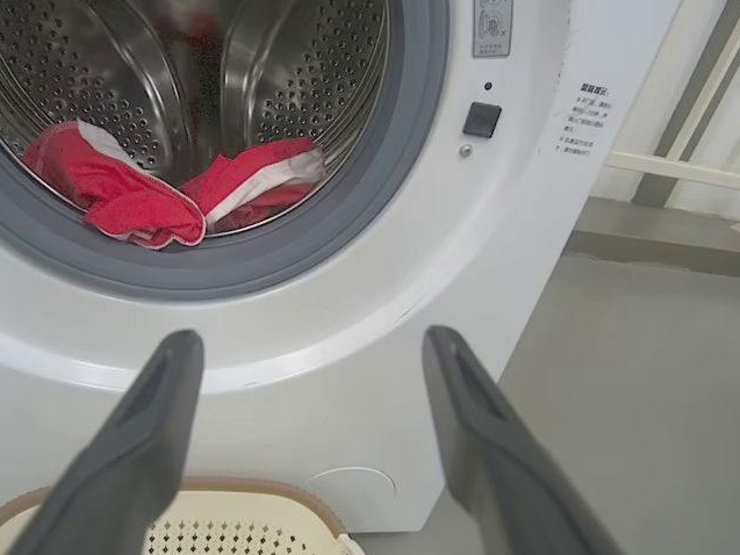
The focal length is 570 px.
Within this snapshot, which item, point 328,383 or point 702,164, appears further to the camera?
point 702,164

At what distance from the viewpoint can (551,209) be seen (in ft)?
1.402

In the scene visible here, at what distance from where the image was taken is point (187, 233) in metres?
0.438

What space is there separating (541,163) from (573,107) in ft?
0.135

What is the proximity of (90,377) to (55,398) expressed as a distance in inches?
1.20

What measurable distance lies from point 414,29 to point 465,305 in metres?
0.214

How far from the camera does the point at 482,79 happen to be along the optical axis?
1.239 feet

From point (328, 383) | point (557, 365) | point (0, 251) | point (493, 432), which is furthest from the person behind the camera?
point (557, 365)

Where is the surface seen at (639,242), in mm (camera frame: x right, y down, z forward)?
(656, -86, 1465)

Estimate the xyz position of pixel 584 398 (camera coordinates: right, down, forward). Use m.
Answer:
(0.340, 0.197, 0.959)

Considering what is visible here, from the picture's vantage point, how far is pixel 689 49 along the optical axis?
142.7 cm

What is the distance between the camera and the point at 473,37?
360mm

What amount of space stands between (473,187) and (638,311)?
3.188ft

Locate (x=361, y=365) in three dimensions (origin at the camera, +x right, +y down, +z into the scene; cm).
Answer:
(-0.9, 7.3, 47.1)

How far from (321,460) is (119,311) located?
0.771 feet

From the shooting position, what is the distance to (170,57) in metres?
0.642

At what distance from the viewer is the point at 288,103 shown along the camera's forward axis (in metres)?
0.688

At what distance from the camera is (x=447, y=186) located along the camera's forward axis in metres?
0.417

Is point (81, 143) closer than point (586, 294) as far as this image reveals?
Yes

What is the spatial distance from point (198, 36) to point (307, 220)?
353 millimetres

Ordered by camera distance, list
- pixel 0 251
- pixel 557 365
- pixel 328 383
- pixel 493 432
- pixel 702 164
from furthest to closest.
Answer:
pixel 702 164
pixel 557 365
pixel 328 383
pixel 0 251
pixel 493 432

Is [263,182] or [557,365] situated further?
[557,365]

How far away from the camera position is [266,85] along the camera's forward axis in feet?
2.206
